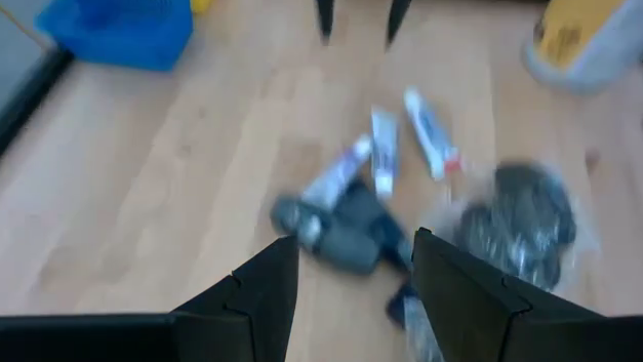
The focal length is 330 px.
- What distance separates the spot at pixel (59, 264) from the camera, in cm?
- 31 centimetres.
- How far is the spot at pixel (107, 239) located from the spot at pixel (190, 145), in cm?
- 12 centimetres.
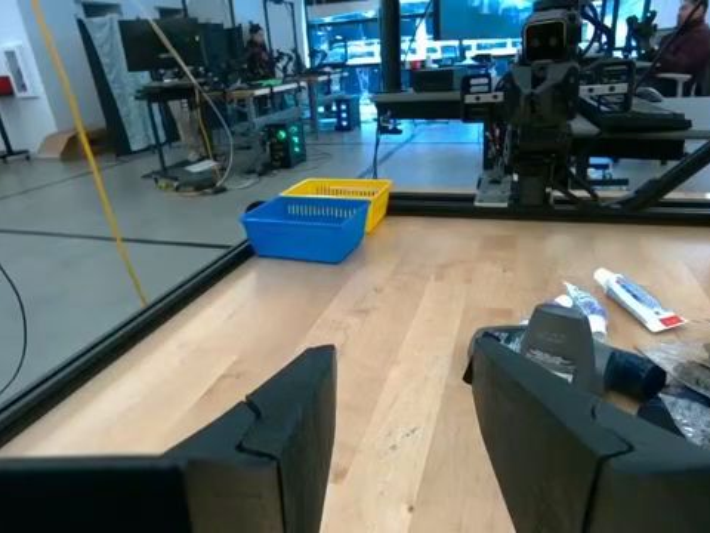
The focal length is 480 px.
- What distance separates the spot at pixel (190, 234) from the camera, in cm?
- 341 centimetres.
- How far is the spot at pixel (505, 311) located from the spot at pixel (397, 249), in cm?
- 20 centimetres.
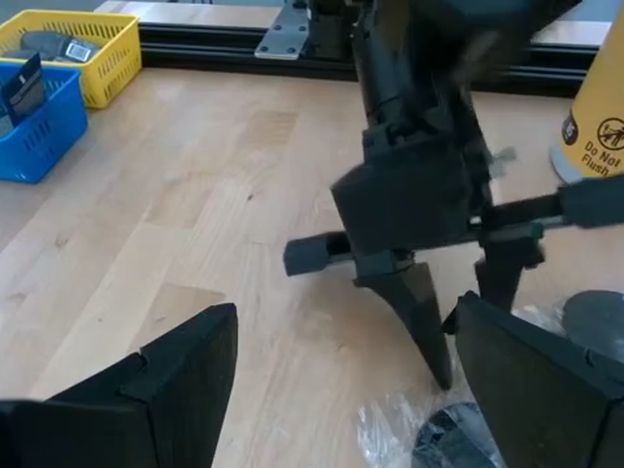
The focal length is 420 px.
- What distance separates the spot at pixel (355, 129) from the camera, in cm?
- 40 centimetres.
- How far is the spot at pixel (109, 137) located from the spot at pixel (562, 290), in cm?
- 41 centimetres.
